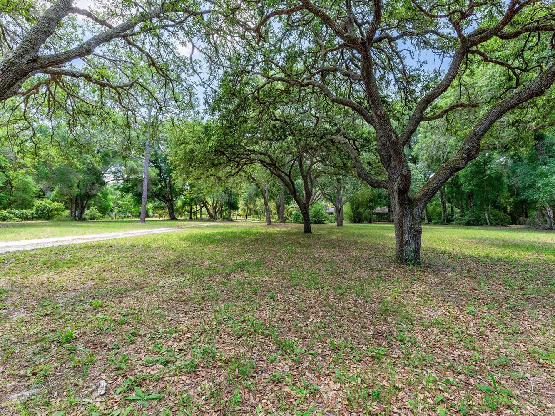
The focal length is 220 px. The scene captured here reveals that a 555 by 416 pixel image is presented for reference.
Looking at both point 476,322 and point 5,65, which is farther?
point 5,65

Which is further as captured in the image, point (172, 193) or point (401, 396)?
point (172, 193)

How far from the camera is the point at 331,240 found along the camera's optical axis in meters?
11.9

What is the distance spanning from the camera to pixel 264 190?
23152 millimetres

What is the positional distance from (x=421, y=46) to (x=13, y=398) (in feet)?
37.0

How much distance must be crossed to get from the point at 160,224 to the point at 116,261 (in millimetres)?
18768

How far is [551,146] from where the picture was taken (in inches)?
662

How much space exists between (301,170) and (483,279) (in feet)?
32.3

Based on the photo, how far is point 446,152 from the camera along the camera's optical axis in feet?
60.3

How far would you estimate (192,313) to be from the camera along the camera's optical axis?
148 inches

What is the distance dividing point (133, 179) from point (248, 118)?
2375 cm

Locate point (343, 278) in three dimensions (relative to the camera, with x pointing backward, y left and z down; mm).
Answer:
(-5481, -1643, 1724)

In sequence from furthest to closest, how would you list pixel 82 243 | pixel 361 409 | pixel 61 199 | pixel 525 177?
pixel 61 199, pixel 525 177, pixel 82 243, pixel 361 409

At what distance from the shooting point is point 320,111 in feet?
34.4

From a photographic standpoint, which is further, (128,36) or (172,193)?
(172,193)

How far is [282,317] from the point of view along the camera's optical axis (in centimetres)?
364

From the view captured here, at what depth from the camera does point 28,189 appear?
2309cm

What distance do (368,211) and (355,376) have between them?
1169 inches

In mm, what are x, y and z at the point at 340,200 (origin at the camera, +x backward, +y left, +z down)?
(-22240, -6430, -807)

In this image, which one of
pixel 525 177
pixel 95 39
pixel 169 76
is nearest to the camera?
pixel 95 39

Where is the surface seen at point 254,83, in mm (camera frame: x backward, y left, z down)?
(-8715, 862, -4859)

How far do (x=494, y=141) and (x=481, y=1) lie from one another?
17.8 feet

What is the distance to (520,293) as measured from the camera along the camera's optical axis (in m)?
4.47
